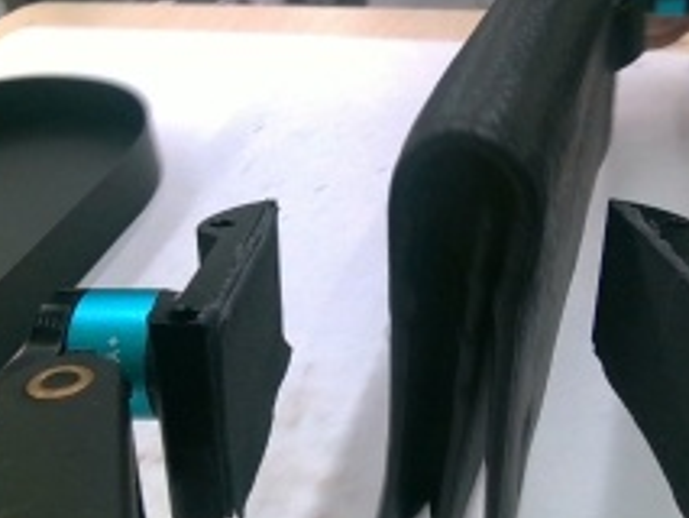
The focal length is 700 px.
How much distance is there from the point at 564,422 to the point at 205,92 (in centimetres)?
30.7

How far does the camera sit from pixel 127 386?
0.073 m

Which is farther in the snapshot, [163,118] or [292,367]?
[163,118]

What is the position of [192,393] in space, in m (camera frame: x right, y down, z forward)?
(-0.017, 0.015, 0.082)

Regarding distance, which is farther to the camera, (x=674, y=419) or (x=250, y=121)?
(x=250, y=121)

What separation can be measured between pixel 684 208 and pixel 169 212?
0.233 metres

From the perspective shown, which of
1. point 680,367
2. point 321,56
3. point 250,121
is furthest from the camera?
point 321,56

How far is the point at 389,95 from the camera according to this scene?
1.355 ft

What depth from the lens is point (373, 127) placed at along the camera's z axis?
0.383m

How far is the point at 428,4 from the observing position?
2370 mm

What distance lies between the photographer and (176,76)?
459 mm

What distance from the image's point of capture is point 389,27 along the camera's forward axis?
0.527m

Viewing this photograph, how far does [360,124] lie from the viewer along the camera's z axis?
15.21 inches

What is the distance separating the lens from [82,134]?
395 mm

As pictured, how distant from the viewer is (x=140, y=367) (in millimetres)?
84

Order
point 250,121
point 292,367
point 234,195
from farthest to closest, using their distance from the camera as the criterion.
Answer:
1. point 250,121
2. point 234,195
3. point 292,367

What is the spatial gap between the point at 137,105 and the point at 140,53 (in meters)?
0.150

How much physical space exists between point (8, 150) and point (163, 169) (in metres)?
0.099

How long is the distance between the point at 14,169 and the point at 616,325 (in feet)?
1.160

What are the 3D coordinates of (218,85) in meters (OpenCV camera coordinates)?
(-0.078, -0.108, 0.442)

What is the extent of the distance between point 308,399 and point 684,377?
0.166 meters

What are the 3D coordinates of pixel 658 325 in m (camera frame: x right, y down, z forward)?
(0.040, 0.008, 0.087)

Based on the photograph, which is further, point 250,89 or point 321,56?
point 321,56
